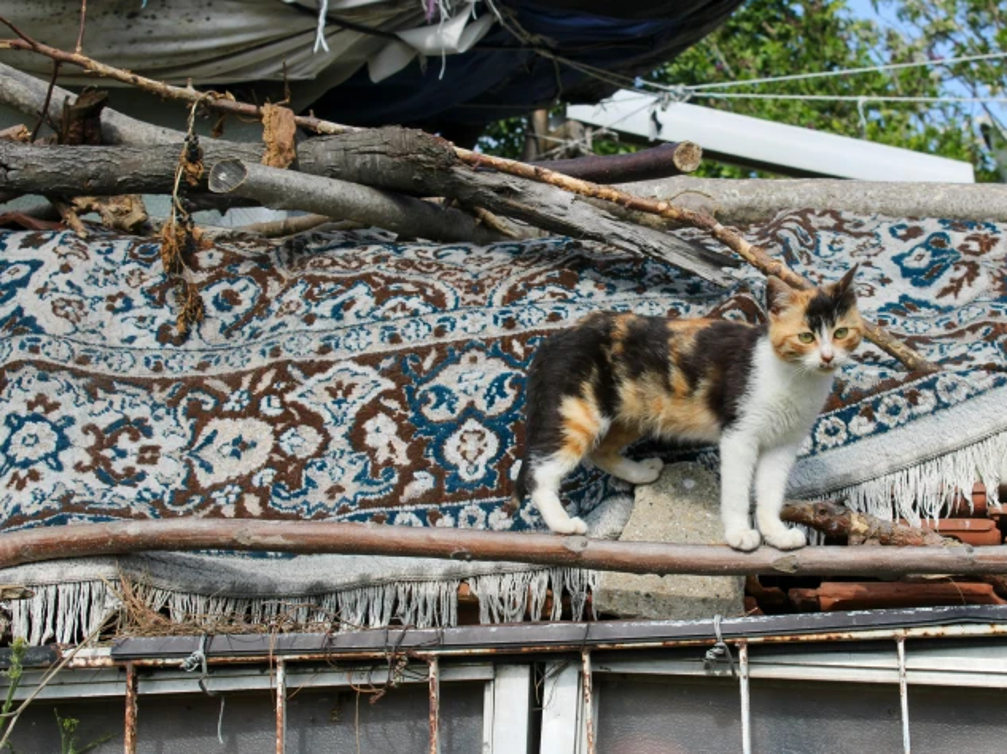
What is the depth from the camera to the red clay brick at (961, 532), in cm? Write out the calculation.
Opposite edges: (922, 528), (999, 529)
Actual size across the view ~ 23.8 cm
Apparent size = sqrt((999 - 922)**2 + (529 - 528)**2) = 77 px
Focal length ~ 1410 px
Depth = focal length * actual size / apparent size = 1410 * 23.8 / 77 = 435.8 cm
